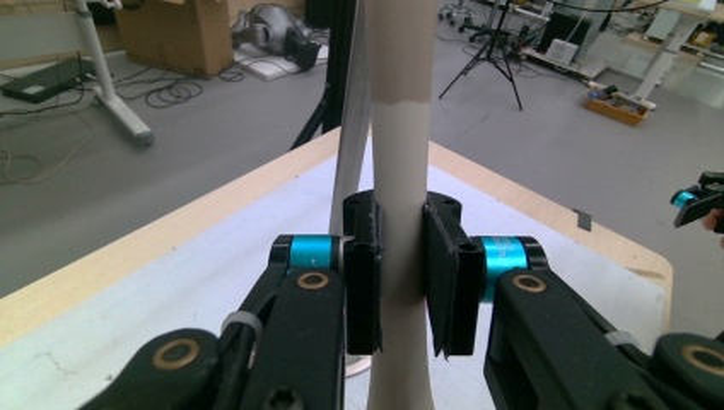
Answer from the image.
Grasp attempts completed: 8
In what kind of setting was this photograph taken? It was taken indoors in a workshop or laboratory space with a grey floor.
Compared with the surface at (209, 219), is the surface at (357, 79) closer to the camera? True or false? True.
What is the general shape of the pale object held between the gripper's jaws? Long and roughly cylindrical
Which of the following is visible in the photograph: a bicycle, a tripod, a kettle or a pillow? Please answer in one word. Tripod
How far back is the surface at (82, 99) relative to the point at (398, 212), as seen by the camera in cm? No need to be exact. 167 cm.
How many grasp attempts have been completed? Eight grasp attempts have been completed.
